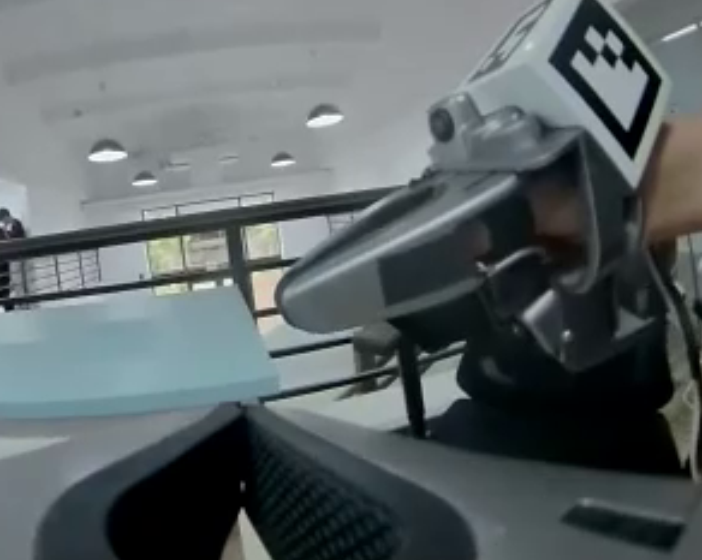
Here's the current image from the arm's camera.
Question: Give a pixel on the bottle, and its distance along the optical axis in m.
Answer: no bottle visible

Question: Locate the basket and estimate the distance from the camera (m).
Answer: no basket in this image

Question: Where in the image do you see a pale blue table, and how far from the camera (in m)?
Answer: 22,356, 0.49 m

